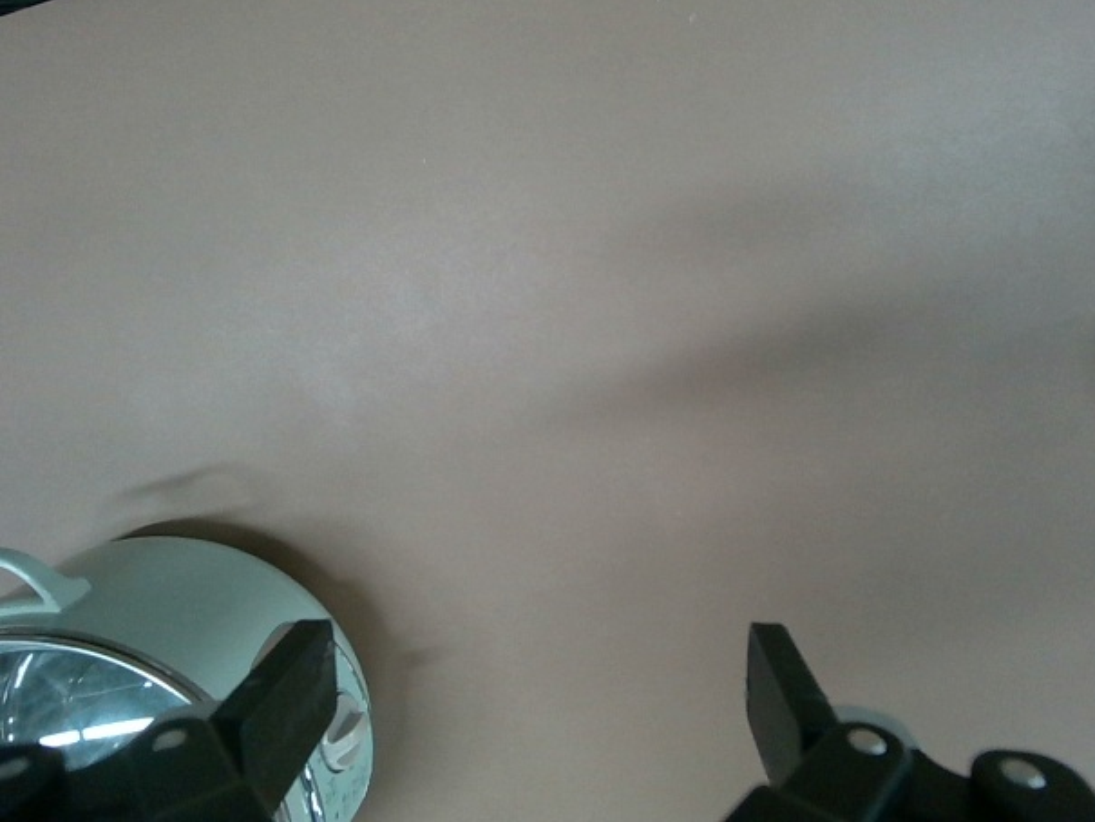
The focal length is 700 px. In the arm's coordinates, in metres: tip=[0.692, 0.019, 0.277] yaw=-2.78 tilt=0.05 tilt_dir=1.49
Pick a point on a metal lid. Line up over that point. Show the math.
Metal lid: pixel (78, 699)
Spot straight below the gripper: (578, 435)
Offset right in the picture ≈ -0.281 m
Offset up in the picture ≈ -0.133 m
Picture right, in the arm's axes = (cos(yaw), sin(yaw)) = (cos(-2.78), sin(-2.78)) = (-0.935, -0.354)
Picture up, in the arm's axes = (-sin(yaw), cos(yaw)) = (0.354, -0.935)
Move = offset right * picture right + offset up * picture up = -0.281 * (-0.935, -0.354) + (-0.133) * (0.354, -0.935) = (0.216, 0.224) m
Goal = tip + move = (0.692, 0.019) + (0.216, 0.224) = (0.908, 0.243) m
Distance to move = sqrt(0.216^2 + 0.224^2) = 0.311 m
Lined up already (within 0.02 m)? 0.311 >= 0.02, so no
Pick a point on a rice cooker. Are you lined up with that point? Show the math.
Rice cooker: pixel (142, 627)
Spot straight below the gripper: (578, 435)
Offset right in the picture ≈ -0.210 m
Offset up in the picture ≈ -0.070 m
Picture right, in the arm's axes = (cos(yaw), sin(yaw)) = (cos(-2.78), sin(-2.78)) = (-0.935, -0.354)
Picture up, in the arm's axes = (-sin(yaw), cos(yaw)) = (0.354, -0.935)
Move = offset right * picture right + offset up * picture up = -0.210 * (-0.935, -0.354) + (-0.070) * (0.354, -0.935) = (0.172, 0.140) m
Goal = tip + move = (0.692, 0.019) + (0.172, 0.140) = (0.864, 0.159) m
Distance to move = sqrt(0.172^2 + 0.140^2) = 0.222 m
Lined up (within 0.02 m)? 0.222 >= 0.02, so no
